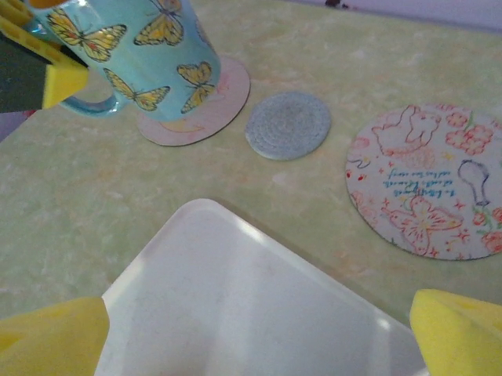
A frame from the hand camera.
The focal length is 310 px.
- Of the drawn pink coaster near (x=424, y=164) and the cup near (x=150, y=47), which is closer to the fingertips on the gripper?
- the cup
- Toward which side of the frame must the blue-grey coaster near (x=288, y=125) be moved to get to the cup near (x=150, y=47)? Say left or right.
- left
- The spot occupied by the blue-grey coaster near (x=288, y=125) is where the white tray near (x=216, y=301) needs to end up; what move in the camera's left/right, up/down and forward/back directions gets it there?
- right: 7.8 centimetres, up: 18.6 centimetres and forward: 8.4 centimetres
